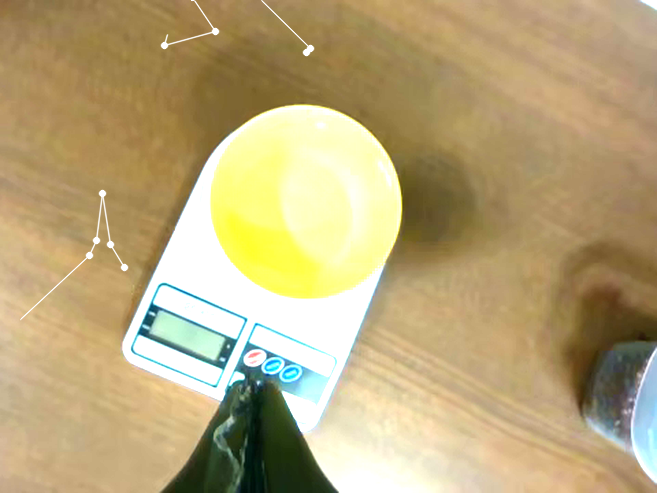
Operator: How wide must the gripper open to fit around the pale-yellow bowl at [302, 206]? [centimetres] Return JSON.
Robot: {"answer_cm": 12.0}
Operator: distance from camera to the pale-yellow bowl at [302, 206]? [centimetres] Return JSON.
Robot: {"answer_cm": 31.2}
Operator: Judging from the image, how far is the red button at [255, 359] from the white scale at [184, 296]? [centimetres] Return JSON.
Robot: {"answer_cm": 6.9}
